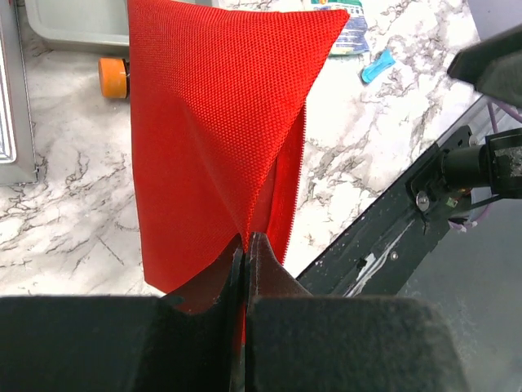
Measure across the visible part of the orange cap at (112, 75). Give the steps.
Actual size ≈ 2.7 cm
Edges: (112, 59), (112, 97)
Size in pixels = 97 − 59 = 38 px
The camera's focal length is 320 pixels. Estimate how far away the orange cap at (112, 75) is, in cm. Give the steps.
Distance from the camera = focal length × actual size ÷ size in pixels = 320 × 2.7 ÷ 38 = 22.7 cm
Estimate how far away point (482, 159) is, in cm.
44.0
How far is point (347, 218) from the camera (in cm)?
39.6
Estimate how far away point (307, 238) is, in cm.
36.4
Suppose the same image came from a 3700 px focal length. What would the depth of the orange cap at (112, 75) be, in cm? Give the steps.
Distance from the camera = focal length × actual size ÷ size in pixels = 3700 × 2.7 ÷ 38 = 262.9 cm
